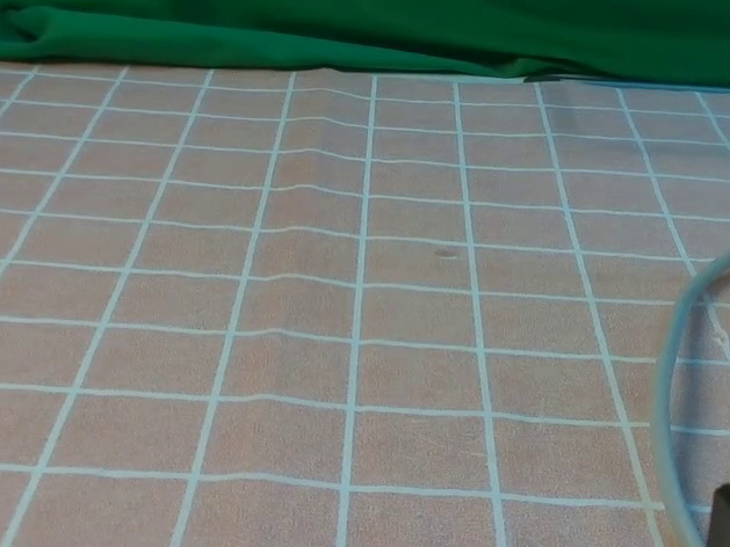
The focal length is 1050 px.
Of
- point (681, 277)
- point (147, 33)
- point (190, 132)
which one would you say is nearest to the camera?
point (681, 277)

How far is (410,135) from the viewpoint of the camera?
55.7 centimetres

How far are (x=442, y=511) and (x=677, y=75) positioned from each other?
1.317ft

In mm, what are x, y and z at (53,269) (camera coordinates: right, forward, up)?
(-125, 428, 2)

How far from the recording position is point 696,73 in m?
0.630

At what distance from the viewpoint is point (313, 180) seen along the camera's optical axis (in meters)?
0.505

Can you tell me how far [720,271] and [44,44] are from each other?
0.394 m

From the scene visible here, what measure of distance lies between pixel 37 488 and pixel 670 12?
1.513 ft

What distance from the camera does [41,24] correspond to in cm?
61.9

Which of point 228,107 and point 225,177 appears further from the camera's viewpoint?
point 228,107

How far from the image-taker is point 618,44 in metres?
0.628

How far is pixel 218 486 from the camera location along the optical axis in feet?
1.068

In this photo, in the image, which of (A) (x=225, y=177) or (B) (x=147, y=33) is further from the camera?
(B) (x=147, y=33)

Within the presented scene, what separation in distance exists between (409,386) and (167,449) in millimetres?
88

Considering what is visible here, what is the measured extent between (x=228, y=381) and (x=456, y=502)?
95 millimetres

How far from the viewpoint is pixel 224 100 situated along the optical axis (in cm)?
58.3

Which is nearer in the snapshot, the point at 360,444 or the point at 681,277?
the point at 360,444

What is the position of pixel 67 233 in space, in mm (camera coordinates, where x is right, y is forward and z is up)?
(-126, 451, 17)

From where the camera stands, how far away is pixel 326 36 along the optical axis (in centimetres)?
64.5

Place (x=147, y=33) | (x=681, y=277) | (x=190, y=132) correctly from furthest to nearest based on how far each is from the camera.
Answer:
(x=147, y=33), (x=190, y=132), (x=681, y=277)

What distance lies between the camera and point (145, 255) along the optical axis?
0.440m

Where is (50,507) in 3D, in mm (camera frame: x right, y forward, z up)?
(-94, 316, -70)

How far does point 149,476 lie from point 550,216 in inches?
9.39
